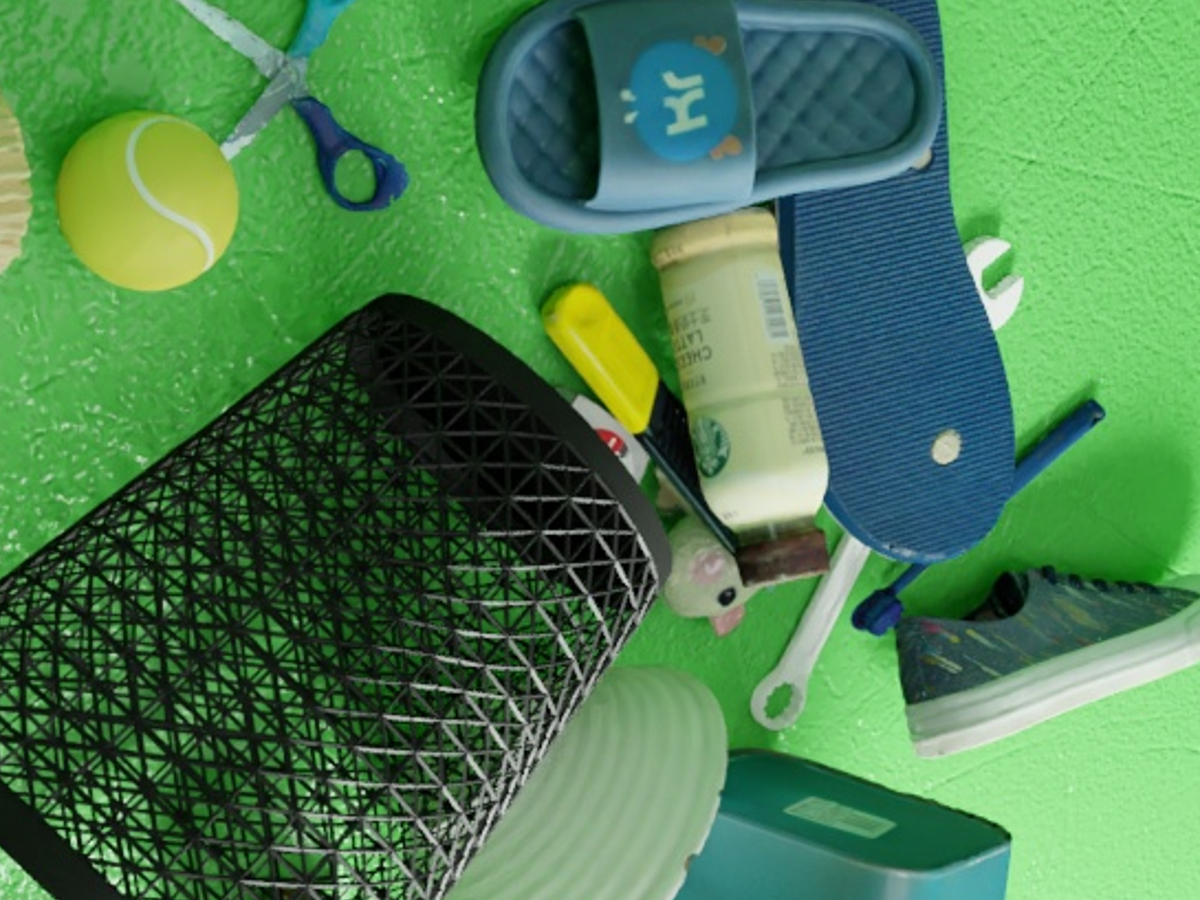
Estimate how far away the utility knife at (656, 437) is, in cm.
90.4
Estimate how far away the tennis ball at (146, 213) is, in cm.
73.8
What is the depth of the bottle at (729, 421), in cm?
88.3
